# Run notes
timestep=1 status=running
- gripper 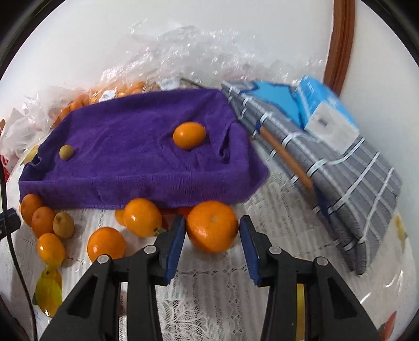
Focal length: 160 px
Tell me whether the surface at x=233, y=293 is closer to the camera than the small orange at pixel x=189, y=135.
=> Yep.
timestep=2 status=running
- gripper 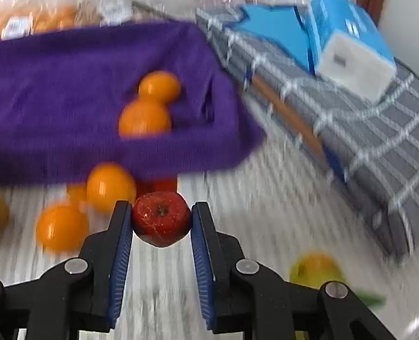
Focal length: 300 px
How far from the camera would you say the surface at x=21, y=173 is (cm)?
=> 18.6cm.
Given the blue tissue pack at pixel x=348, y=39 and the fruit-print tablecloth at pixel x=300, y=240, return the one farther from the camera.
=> The blue tissue pack.
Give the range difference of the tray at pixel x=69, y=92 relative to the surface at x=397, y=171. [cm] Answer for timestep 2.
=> 5.6cm.
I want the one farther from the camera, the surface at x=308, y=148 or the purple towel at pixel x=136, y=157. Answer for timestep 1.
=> The purple towel at pixel x=136, y=157.
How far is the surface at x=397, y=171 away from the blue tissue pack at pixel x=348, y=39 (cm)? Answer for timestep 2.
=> 13.3cm.
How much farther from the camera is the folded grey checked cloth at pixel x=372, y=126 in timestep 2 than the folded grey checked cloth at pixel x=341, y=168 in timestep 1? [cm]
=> 8.8cm.
